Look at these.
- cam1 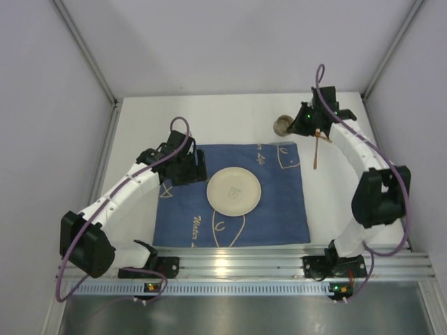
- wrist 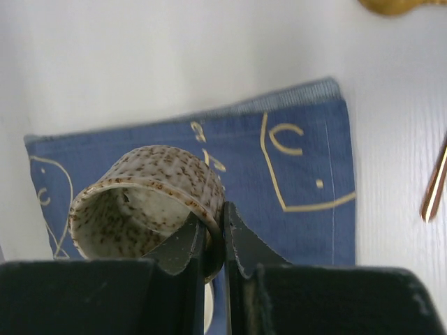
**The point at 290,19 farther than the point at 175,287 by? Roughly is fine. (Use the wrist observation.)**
21 centimeters

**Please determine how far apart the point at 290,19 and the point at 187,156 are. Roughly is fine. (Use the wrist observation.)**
20 centimeters

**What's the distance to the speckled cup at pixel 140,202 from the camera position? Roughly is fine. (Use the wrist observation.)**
15 centimeters

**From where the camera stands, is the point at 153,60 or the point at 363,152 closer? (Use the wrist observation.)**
the point at 363,152

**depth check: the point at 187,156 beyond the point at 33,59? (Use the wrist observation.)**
no

